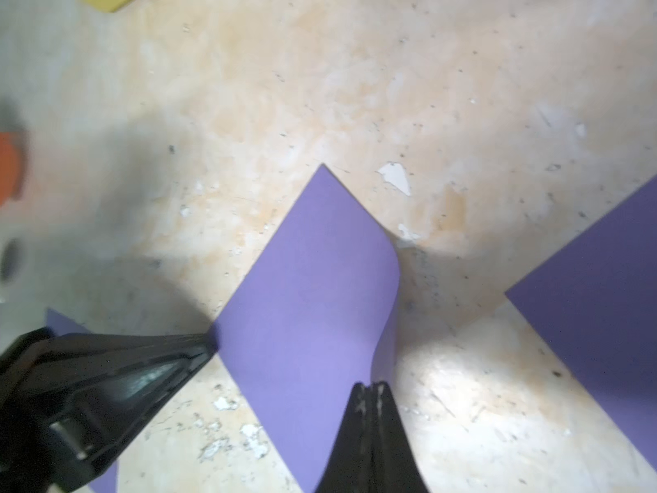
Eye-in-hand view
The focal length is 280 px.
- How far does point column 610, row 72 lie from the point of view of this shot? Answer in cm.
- 9.3 cm
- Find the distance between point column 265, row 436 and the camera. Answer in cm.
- 19.0 cm
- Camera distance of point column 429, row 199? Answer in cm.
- 13.0 cm
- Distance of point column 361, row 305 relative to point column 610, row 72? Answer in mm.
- 141 mm
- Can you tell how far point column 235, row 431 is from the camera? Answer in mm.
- 204 mm
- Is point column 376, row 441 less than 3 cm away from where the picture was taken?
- no
